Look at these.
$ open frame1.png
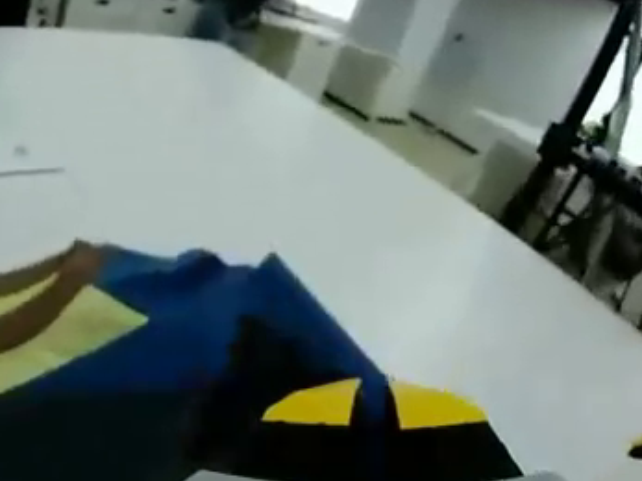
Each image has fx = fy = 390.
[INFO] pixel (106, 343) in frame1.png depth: 15.0 cm
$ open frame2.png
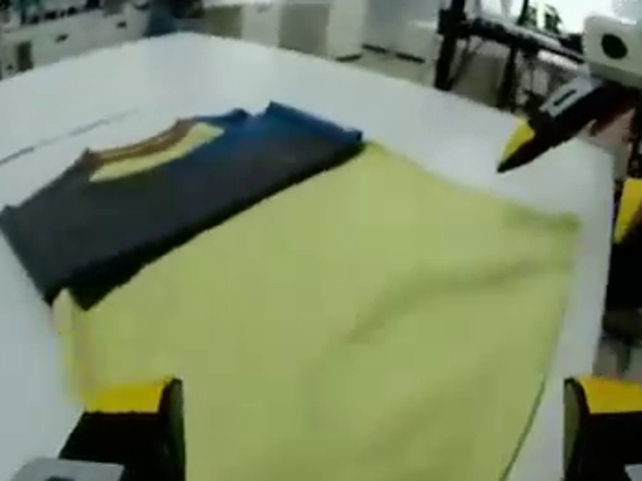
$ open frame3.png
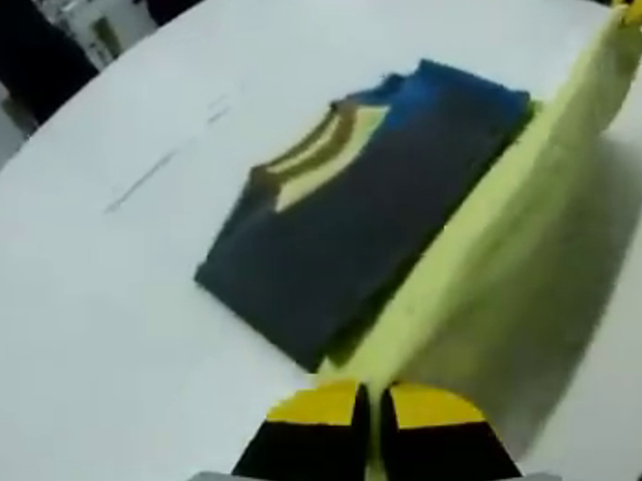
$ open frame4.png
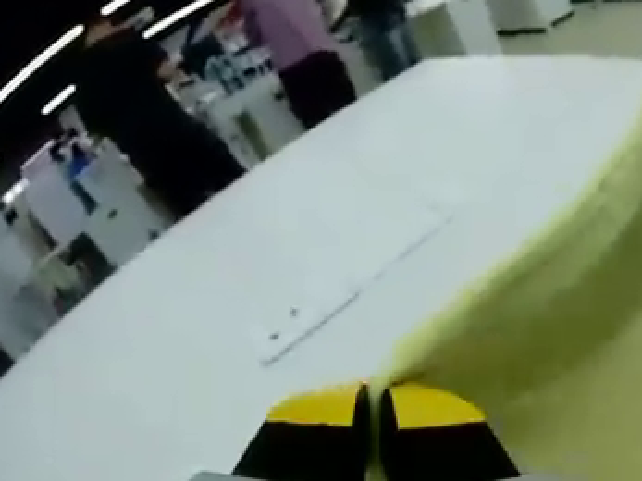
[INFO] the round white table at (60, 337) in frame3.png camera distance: 36.3 cm
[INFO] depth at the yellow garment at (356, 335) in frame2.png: 20.5 cm
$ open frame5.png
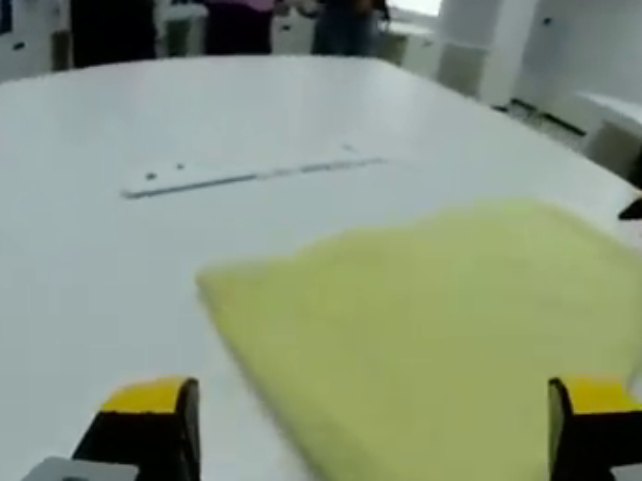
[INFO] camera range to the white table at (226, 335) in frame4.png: 45.9 cm
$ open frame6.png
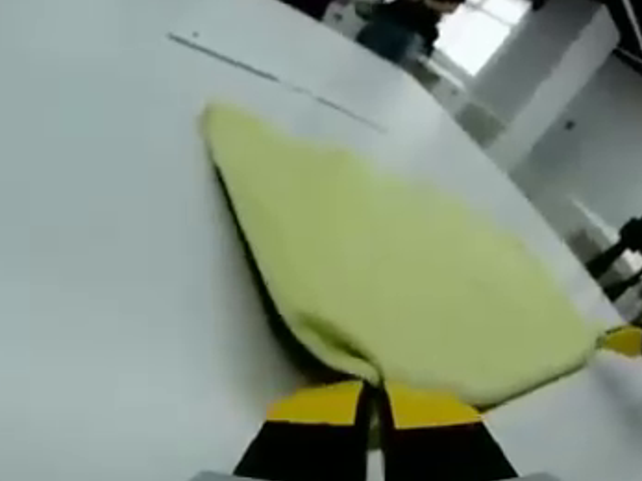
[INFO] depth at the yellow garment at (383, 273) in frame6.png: 21.7 cm
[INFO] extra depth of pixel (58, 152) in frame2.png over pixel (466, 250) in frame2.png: 10.2 cm
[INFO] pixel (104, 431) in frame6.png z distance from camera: 9.0 cm
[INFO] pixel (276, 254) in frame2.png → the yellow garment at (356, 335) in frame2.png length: 8.1 cm
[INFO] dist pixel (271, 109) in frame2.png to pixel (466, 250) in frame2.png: 29.9 cm
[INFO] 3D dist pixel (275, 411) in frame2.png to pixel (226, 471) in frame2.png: 3.7 cm
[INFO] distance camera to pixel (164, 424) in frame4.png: 38.3 cm
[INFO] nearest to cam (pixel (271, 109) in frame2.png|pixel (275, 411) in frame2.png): pixel (275, 411) in frame2.png
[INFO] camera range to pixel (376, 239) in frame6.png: 24.2 cm
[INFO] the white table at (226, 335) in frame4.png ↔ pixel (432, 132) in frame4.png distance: 44.3 cm
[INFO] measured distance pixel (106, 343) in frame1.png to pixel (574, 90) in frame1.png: 452.3 cm
